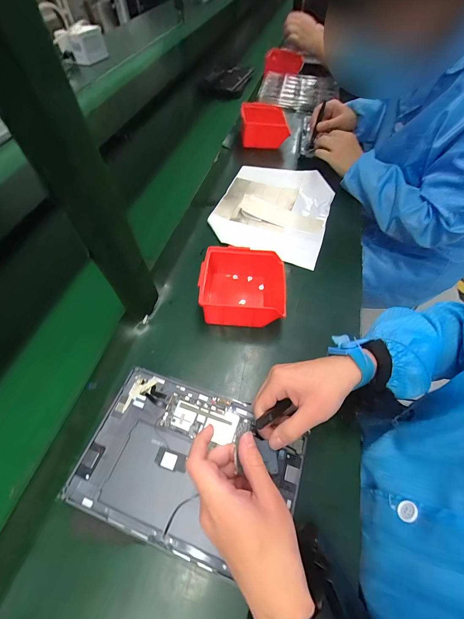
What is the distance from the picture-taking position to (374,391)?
0.315 m

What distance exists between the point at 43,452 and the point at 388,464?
1.459 ft

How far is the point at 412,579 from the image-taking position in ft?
0.777

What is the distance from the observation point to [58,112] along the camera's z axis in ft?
0.729

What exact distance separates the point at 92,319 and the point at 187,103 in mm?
1083

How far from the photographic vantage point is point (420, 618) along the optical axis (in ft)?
0.709

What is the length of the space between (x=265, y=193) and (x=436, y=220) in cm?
36.1

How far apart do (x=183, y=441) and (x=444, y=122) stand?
0.730m

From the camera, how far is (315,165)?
657 mm

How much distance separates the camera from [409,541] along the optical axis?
0.255 m

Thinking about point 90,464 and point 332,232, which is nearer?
point 90,464

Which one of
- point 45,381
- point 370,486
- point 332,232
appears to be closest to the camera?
point 370,486

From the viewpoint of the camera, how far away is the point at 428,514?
0.255m

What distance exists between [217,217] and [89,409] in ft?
1.424

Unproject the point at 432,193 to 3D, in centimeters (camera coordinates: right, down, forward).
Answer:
(39.2, -22.7, 53.4)

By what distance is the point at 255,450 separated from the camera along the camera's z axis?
0.254 metres

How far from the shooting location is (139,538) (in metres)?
0.292

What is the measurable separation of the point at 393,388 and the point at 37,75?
0.449m

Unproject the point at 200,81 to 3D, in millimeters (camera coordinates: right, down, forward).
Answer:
(-113, -826, 986)

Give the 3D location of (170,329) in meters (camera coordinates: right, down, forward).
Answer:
(-0.100, 0.032, 0.440)

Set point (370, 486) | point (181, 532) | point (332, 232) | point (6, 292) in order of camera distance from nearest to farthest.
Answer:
point (181, 532), point (370, 486), point (332, 232), point (6, 292)

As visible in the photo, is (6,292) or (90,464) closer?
(90,464)
